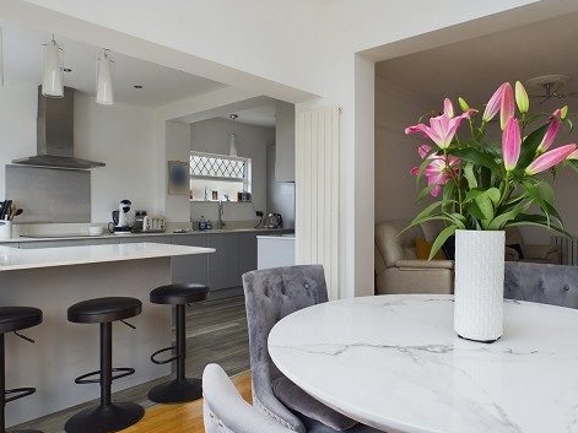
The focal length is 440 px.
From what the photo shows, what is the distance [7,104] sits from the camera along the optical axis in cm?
515

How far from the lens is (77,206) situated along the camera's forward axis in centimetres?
563

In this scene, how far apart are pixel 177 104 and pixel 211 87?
39.5 inches

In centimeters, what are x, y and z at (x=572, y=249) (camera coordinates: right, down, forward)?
(415, 49, 604)

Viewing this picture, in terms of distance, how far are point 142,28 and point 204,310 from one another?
11.0 ft

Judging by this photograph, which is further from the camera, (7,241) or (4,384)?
(7,241)

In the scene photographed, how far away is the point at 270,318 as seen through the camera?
70.2 inches

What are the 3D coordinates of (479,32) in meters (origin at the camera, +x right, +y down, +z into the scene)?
(1.28, -1.22, 2.88)

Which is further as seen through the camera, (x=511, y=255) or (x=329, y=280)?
(x=511, y=255)

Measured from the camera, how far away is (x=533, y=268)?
76.0 inches

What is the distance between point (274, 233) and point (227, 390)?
5.85 m

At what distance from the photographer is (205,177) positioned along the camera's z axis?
7.00 m

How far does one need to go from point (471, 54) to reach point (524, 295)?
2980mm

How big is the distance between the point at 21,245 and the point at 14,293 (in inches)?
98.2

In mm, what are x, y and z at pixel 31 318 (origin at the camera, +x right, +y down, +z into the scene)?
(-1220, 496, 2242)

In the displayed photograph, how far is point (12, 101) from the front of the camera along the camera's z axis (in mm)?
5175

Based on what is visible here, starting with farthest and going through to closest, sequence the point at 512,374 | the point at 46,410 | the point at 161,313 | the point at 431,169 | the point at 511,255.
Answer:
the point at 511,255 → the point at 161,313 → the point at 46,410 → the point at 431,169 → the point at 512,374

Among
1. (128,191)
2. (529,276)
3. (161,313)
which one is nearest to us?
(529,276)

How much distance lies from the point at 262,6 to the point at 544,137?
8.47ft

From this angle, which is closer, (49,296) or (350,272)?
(49,296)

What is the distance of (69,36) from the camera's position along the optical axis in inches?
101

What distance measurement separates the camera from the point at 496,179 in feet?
3.73

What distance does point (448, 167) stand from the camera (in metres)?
1.19
